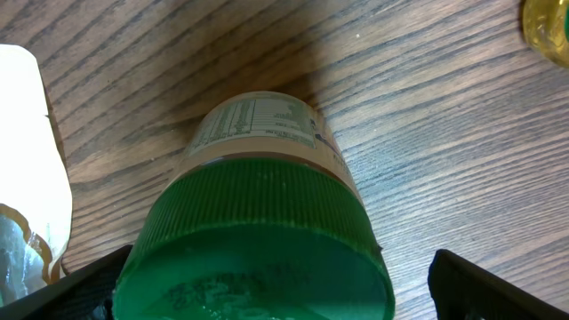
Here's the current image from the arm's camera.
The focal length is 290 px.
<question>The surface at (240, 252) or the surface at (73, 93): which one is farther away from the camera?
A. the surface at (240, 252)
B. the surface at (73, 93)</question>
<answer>B.</answer>
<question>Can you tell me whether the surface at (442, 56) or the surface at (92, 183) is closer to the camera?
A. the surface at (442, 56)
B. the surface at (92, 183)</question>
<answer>A.</answer>
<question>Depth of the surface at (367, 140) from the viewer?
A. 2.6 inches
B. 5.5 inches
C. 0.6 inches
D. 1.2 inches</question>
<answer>B.</answer>
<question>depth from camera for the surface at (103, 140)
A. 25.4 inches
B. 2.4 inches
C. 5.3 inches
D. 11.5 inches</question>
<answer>C.</answer>
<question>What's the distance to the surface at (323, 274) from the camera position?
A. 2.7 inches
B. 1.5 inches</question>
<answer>A.</answer>
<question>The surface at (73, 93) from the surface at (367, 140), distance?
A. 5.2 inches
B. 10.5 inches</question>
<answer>A.</answer>
